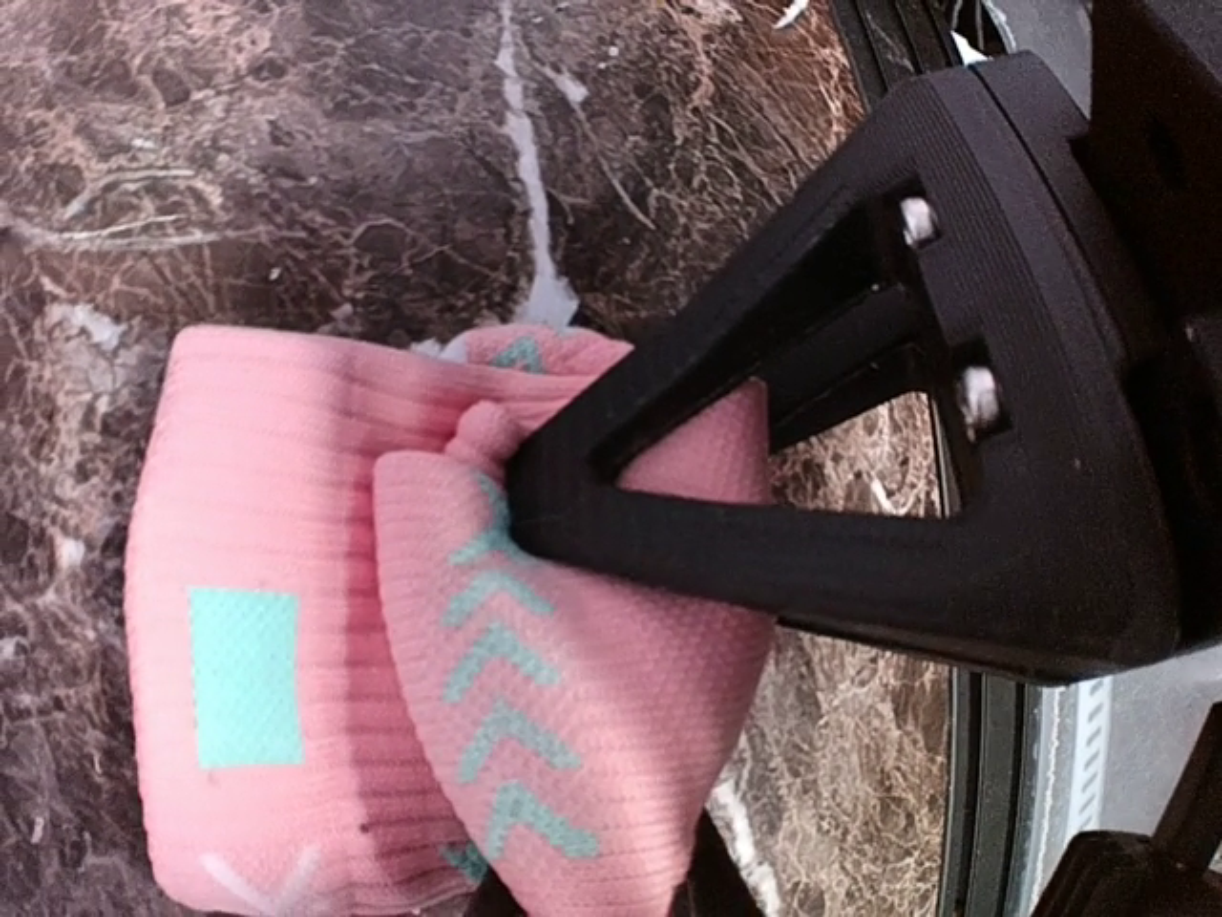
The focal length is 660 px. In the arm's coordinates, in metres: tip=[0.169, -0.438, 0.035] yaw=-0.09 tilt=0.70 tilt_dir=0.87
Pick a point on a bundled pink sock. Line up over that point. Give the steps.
Bundled pink sock: at (384, 698)
Going straight down, the gripper lands at: (558, 769)
Gap right in the image ≈ -0.034 m
Gap up in the image ≈ 0.022 m
Image right, in the arm's axes = (cos(yaw), sin(yaw)) = (cos(-0.09), sin(-0.09)) = (0.996, -0.090)
Image up, in the arm's axes = (-sin(yaw), cos(yaw)) = (0.090, 0.996)
Move = gap right · image right + gap up · image up = -0.034 · (0.996, -0.090) + 0.022 · (0.090, 0.996) = (-0.032, 0.025) m
Goal = tip + move = (0.169, -0.438) + (-0.032, 0.025) = (0.137, -0.413) m
Length of the move = √((-0.032)² + 0.025²) = 0.041 m
Lined up already (within 0.02 m)? 0.041 ≥ 0.02, so no
